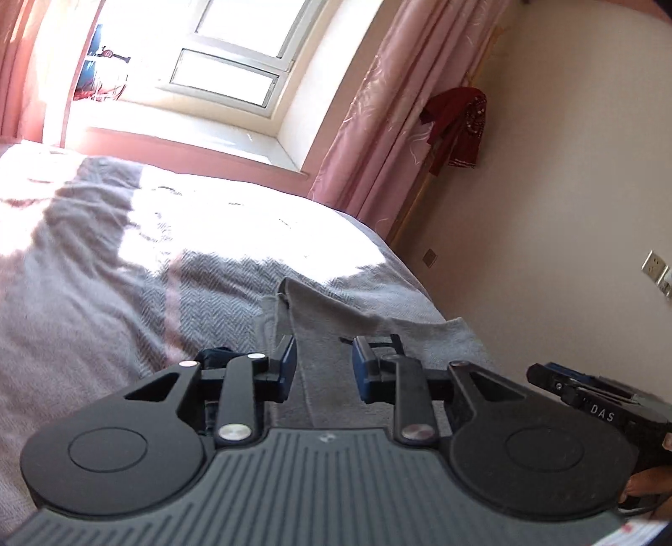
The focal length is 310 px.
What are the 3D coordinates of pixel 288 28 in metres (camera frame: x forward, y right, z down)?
(1.643, -0.258, -1.597)

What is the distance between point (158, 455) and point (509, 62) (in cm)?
197.7

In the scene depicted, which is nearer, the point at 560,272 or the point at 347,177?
the point at 560,272

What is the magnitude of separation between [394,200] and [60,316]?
5.050 feet

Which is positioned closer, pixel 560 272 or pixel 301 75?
pixel 560 272

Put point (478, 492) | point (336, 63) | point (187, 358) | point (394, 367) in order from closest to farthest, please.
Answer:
point (478, 492) < point (394, 367) < point (187, 358) < point (336, 63)

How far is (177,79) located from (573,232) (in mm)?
2393

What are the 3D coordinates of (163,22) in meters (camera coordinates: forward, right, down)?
(1.284, -1.011, -1.513)

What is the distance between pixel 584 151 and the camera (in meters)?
0.949

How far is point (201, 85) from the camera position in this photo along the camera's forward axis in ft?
5.639

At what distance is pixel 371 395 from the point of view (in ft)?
0.316

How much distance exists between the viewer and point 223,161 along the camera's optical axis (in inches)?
52.47

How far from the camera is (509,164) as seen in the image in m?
1.335

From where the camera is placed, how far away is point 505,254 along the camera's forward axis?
135.3 centimetres

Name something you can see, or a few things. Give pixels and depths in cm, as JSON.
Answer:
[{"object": "bed", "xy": [126, 294], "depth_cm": 37.8}, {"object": "folded grey sweater", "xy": [319, 332], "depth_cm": 25.7}]

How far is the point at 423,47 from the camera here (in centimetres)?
113.9

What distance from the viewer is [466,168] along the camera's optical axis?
1590 mm

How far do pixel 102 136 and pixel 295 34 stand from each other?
142.0 cm
